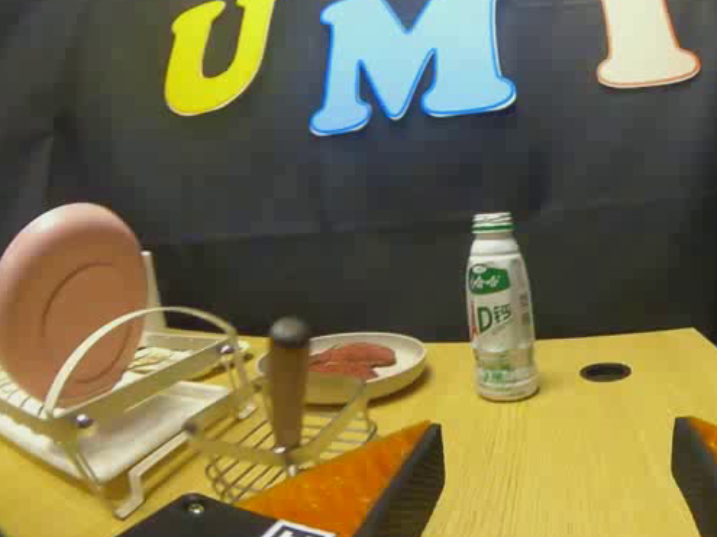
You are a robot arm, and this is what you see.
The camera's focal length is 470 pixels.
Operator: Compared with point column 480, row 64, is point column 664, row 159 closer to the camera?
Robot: yes
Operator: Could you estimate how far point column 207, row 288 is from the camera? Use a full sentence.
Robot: The distance from the camera to point column 207, row 288 is 895 millimetres.
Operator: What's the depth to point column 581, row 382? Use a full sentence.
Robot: From the look of it, point column 581, row 382 is 424 millimetres from the camera.
